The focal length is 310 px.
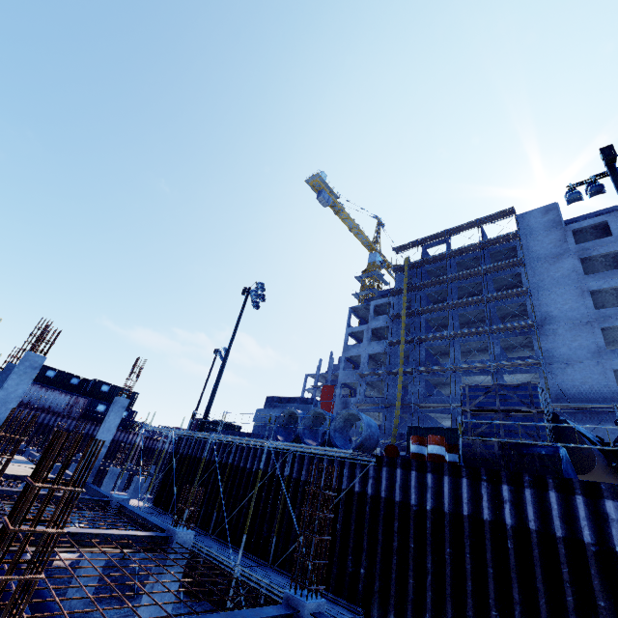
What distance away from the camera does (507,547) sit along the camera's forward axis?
756 centimetres

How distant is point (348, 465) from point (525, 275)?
3167 cm

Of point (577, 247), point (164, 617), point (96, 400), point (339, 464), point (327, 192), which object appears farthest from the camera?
point (327, 192)

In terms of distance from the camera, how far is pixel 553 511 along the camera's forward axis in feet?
24.1

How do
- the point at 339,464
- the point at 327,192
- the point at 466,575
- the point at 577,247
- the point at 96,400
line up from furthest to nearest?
the point at 327,192 > the point at 96,400 > the point at 577,247 > the point at 339,464 > the point at 466,575

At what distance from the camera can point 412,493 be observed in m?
9.45

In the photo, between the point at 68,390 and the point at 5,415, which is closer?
the point at 5,415

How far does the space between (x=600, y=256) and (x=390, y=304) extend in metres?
23.6

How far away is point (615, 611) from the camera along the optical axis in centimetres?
621

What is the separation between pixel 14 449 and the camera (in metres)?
6.99

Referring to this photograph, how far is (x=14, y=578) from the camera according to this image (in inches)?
122

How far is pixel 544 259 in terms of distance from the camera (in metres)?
34.0

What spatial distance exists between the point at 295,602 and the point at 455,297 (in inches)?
1510

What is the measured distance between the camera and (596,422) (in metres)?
25.0

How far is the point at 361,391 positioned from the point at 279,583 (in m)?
32.3

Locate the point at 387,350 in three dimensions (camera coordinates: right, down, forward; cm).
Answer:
(1053, 549, 4134)

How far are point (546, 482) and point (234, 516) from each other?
38.9 ft

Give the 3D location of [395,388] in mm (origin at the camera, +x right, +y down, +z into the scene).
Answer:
(10593, 9765, 37875)

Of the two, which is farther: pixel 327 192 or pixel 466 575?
pixel 327 192

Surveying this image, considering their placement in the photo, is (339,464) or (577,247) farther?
(577,247)

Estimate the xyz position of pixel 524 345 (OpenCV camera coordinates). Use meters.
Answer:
(23.75, 3.98, 34.00)

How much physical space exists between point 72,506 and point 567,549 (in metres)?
9.70

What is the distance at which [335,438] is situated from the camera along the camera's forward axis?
13.0 m
